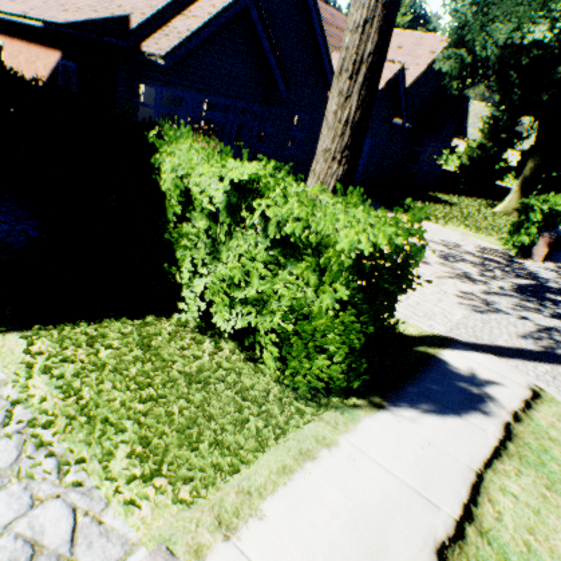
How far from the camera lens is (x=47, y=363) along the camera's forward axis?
4386 millimetres

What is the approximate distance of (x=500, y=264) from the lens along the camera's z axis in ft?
44.7

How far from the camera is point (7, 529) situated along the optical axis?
9.02 feet

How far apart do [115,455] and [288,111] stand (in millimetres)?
16263

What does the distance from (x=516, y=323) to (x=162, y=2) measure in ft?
37.8

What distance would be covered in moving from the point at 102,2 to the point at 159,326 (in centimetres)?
1157

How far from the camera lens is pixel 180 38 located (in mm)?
10692

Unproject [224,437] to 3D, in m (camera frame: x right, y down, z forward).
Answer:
(-0.55, 1.52, 4.00)

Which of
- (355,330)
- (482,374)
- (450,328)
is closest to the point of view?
(355,330)

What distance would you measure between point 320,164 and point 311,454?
133 inches

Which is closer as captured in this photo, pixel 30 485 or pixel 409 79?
pixel 30 485

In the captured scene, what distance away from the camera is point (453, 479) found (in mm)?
4228

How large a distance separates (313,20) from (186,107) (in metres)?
6.85

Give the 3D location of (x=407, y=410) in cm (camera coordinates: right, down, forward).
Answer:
(150, 157, 512)

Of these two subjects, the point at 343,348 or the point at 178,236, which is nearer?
the point at 343,348

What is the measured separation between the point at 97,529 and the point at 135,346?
2.39 meters

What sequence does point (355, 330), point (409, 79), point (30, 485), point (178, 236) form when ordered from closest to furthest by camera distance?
point (30, 485) < point (355, 330) < point (178, 236) < point (409, 79)

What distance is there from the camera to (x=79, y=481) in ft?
10.4

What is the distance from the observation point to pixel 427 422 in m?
5.00

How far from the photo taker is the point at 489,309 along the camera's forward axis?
9.46 metres

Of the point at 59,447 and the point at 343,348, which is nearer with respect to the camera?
the point at 59,447

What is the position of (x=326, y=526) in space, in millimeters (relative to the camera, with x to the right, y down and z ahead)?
(360, 1990, 3350)

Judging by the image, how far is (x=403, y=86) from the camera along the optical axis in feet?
66.8
